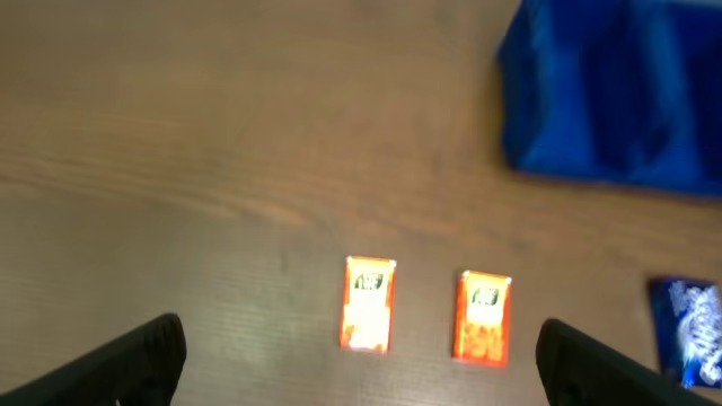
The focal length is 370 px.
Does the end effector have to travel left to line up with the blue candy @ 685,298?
No.
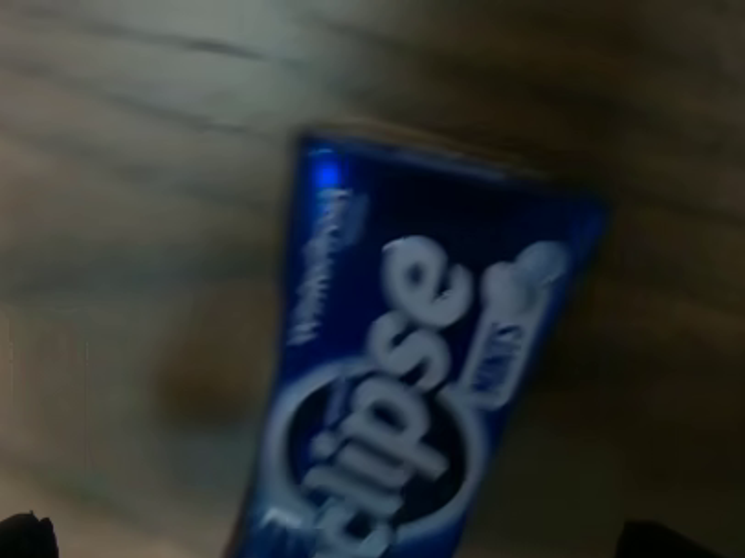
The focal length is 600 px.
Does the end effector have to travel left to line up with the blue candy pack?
No.
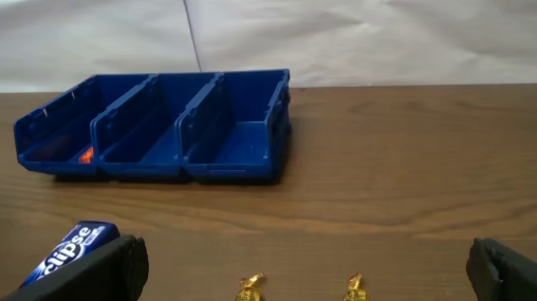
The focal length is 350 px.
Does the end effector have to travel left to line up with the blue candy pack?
Yes.
